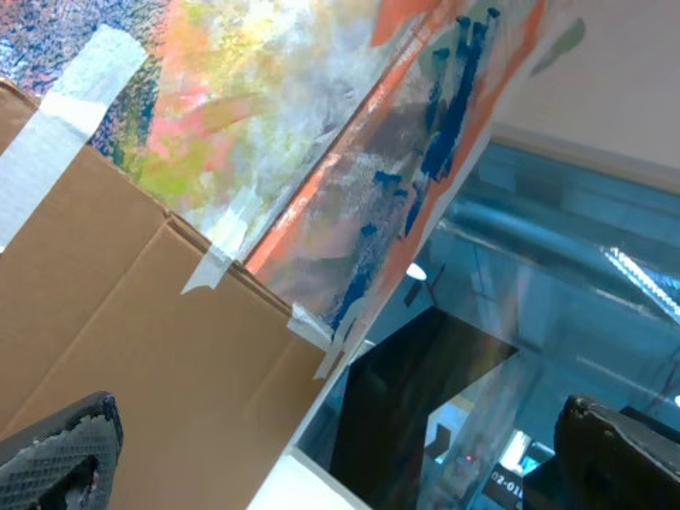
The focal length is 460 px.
<question>Can you tell how far pixel (475, 48) is from the camera? I need it in centimeters. Format: JSON</question>
<answer>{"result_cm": 94.2}</answer>
<question>Say the depth of the cardboard box seen at (63, 310). I need it in centimeters. Format: JSON</question>
<answer>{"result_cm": 48.5}</answer>
<question>What's the camera depth reading for pixel (208, 251)? I need it in centimeters. Format: JSON</question>
<answer>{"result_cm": 61.0}</answer>
